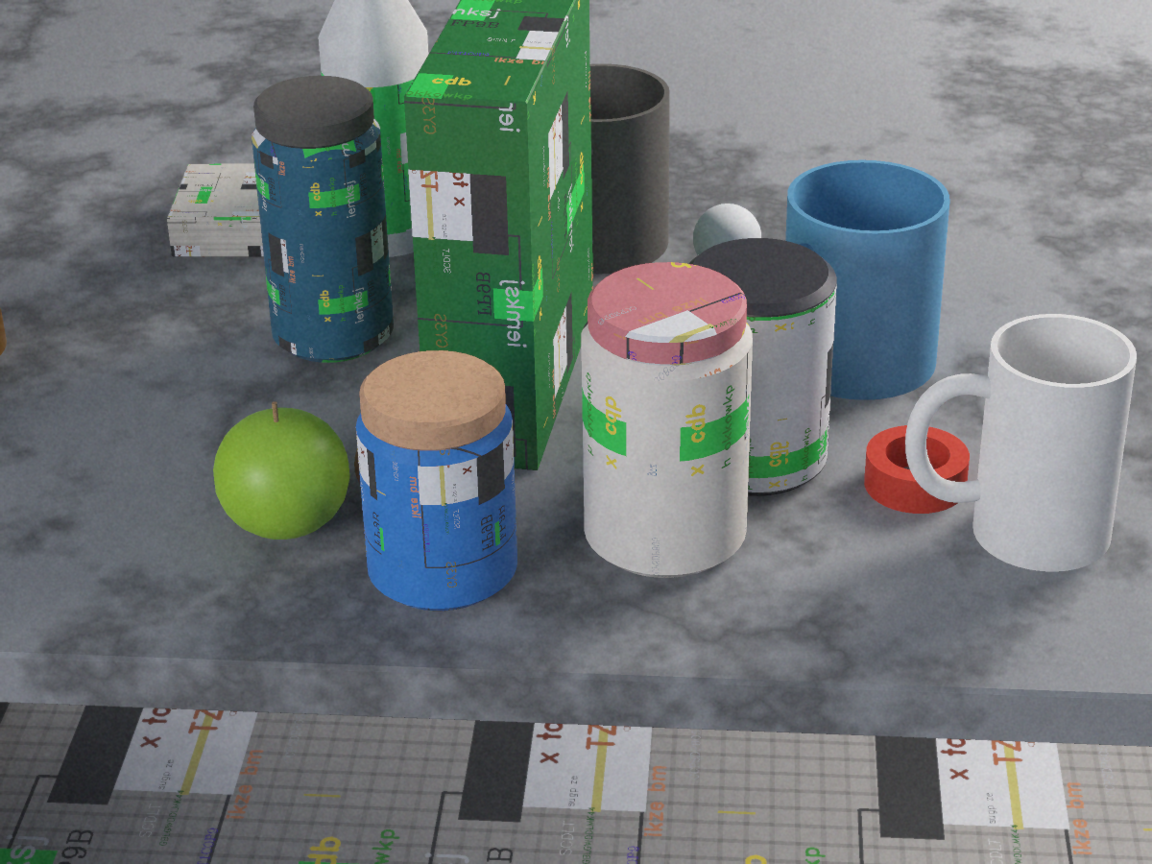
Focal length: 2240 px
Depth of the jar @ x=666, y=419 from the viewer?
roughly 100.5 cm
Which would the camera see as farther away: the mug @ x=1041, y=441 or the surface at x=1126, y=247?
the surface at x=1126, y=247
How far away does the box @ x=506, y=199 sit from the point where this was shot?
roughly 105.7 cm
Depth to the surface at x=118, y=372, please.
roughly 122.6 cm
Estimate depth: the surface at x=612, y=66.
roughly 132.2 cm
What's the distance from my viewpoint to the surface at x=869, y=272?
roughly 114.9 cm
Does the surface at x=635, y=218 or the surface at x=345, y=634 sit farther from the camera?
the surface at x=635, y=218
